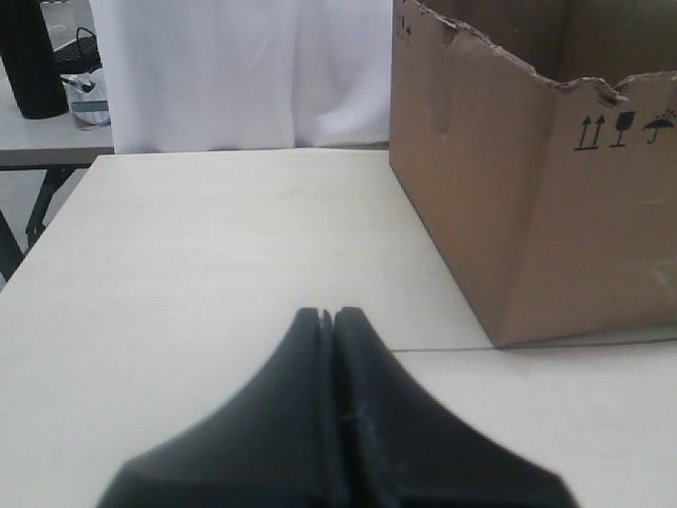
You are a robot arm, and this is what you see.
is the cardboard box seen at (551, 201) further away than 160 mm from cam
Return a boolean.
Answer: true
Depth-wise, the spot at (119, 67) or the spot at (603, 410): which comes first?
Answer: the spot at (603, 410)
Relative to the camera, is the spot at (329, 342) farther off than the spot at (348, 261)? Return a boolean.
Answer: false
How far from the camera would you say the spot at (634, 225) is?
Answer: about 320 mm
